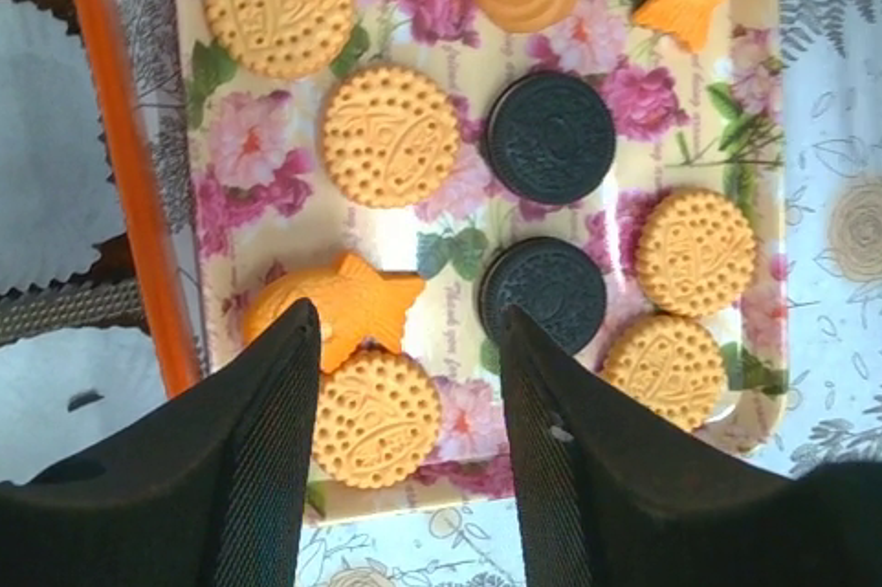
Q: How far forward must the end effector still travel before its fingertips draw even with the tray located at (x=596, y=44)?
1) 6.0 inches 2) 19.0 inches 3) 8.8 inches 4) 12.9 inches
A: 1
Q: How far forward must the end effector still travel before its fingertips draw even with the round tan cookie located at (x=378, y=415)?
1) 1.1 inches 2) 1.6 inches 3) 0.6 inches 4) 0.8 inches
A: 2
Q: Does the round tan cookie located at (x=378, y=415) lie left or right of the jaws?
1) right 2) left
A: 2
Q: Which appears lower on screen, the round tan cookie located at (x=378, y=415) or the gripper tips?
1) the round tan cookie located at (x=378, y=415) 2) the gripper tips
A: 1
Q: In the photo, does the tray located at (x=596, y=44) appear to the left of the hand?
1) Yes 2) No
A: 2
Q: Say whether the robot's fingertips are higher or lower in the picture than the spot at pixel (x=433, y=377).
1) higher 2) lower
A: 1
